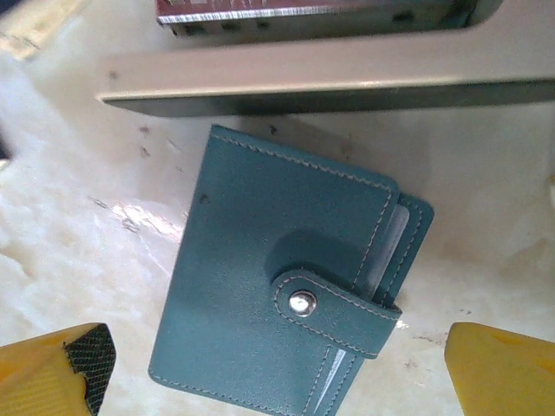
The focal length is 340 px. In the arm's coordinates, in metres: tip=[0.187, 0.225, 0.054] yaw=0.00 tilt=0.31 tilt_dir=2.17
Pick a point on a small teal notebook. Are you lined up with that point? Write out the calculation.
Small teal notebook: at (277, 286)
Where the gripper would land: (291, 308)
Error right in the picture ≈ -0.005 m
Error up in the picture ≈ 0.007 m
Picture right, in the arm's axes = (cos(yaw), sin(yaw)) = (cos(0.00), sin(0.00)) = (1.000, 0.000)
Picture up, in the arm's axes = (-sin(yaw), cos(yaw)) = (0.000, 1.000)
Move = error right × picture right + error up × picture up = -0.005 × (1.000, 0.000) + 0.007 × (0.000, 1.000) = (-0.005, 0.007) m
New position = tip + move = (0.187, 0.225) + (-0.005, 0.007) = (0.182, 0.232) m
Length of the move = √((-0.005)² + 0.007²) = 0.009 m
Lined up (within 0.02 m)? 0.009 < 0.02, so yes
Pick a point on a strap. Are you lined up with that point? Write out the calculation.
Strap: at (334, 303)
Where the gripper would land: (291, 308)
Error right in the picture ≈ 0.013 m
Error up in the picture ≈ 0.002 m
Picture right, in the arm's axes = (cos(yaw), sin(yaw)) = (cos(0.00), sin(0.00)) = (1.000, 0.000)
Picture up, in the arm's axes = (-sin(yaw), cos(yaw)) = (0.000, 1.000)
Move = error right × picture right + error up × picture up = 0.013 × (1.000, 0.000) + 0.002 × (0.000, 1.000) = (0.013, 0.002) m
New position = tip + move = (0.187, 0.225) + (0.013, 0.002) = (0.200, 0.227) m
Length of the move = √(0.013² + 0.002²) = 0.013 m
Lined up (within 0.02 m)? 0.013 < 0.02, so yes
